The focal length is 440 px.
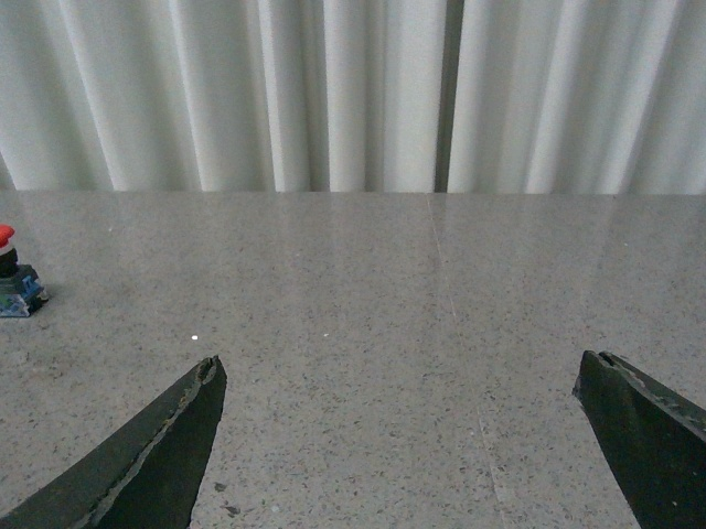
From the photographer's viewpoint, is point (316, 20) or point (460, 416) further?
point (316, 20)

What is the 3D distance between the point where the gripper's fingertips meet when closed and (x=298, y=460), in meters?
0.194

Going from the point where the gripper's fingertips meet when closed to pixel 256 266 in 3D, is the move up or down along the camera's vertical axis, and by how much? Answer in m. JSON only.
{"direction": "up", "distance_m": 0.026}

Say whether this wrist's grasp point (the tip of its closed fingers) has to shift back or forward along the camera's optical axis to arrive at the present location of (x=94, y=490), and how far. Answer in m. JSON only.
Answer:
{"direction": "back", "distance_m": 0.040}

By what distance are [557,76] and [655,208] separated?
0.232 meters

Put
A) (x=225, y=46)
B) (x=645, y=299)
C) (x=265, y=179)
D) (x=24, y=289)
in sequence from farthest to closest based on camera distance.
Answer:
1. (x=265, y=179)
2. (x=225, y=46)
3. (x=645, y=299)
4. (x=24, y=289)

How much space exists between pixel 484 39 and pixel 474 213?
22.6 centimetres

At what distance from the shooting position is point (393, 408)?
30.0 centimetres

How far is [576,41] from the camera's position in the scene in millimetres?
564

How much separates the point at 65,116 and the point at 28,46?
100mm

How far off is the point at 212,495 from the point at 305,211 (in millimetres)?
414

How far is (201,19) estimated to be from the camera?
57.6 centimetres

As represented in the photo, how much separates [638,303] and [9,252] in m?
0.564

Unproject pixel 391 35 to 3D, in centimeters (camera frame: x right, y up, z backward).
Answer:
(5.1, 31.7, -59.0)

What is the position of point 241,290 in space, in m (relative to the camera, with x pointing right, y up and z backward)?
(-0.109, -0.020, -0.428)

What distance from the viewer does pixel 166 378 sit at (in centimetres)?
32.4

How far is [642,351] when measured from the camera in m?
0.351

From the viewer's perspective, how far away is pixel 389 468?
0.853 feet

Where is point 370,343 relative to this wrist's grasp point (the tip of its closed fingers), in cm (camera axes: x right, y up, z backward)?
(0.6, -3.8, -26.0)

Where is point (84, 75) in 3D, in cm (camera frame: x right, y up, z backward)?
(-37.1, 26.8, -60.0)

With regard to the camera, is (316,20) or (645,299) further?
(316,20)

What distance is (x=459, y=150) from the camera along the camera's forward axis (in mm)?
646

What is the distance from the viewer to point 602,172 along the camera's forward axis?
670 mm

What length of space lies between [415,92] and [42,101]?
1.818 ft

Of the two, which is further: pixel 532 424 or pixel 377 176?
pixel 377 176

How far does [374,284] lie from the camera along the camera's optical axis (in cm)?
43.8

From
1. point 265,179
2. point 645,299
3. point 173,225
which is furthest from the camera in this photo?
point 265,179
